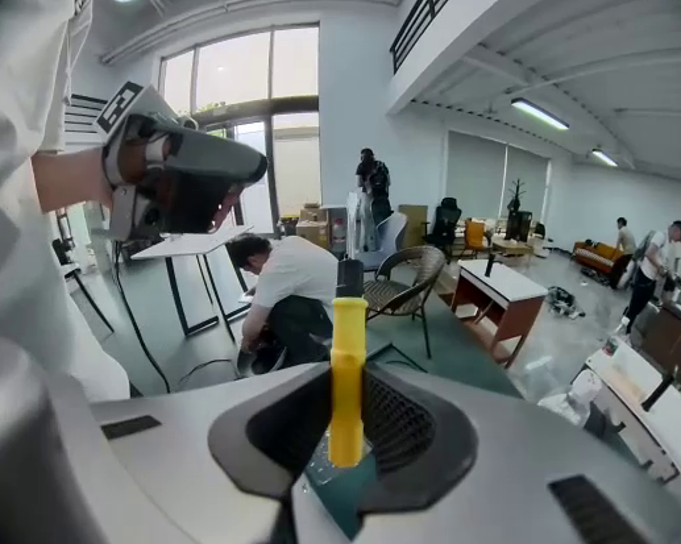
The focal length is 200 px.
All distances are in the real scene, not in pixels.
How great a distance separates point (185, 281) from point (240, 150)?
3.013 metres

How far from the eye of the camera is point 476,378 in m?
1.043

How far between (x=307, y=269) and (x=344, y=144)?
10.622 ft

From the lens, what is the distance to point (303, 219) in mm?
3452

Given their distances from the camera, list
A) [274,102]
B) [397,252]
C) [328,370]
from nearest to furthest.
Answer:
[328,370]
[397,252]
[274,102]

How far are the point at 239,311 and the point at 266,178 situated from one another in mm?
3085

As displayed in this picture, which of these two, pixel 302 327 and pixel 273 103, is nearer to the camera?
pixel 302 327

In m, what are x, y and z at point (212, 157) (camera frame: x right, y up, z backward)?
(-0.106, 0.094, -0.136)

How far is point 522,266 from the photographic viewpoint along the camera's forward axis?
3223 mm

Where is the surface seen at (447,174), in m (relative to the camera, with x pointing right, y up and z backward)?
(2.220, 2.046, -3.590)

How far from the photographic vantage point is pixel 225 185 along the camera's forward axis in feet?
0.506

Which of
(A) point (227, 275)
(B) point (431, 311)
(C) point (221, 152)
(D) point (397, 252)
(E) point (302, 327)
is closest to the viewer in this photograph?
(C) point (221, 152)

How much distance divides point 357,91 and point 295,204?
2.513 m

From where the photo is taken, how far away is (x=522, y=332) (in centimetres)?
112.3

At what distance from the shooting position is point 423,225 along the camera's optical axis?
3.920 m

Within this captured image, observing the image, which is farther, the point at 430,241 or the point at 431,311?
the point at 430,241

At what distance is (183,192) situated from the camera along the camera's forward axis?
0.149m

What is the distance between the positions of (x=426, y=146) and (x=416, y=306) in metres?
3.631

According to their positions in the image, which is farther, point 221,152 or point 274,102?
point 274,102

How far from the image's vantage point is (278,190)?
3879 mm

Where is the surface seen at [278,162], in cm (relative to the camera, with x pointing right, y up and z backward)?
(-126.9, 220.7, -365.7)

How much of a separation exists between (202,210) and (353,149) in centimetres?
387.8

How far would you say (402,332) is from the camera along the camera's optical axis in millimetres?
1506
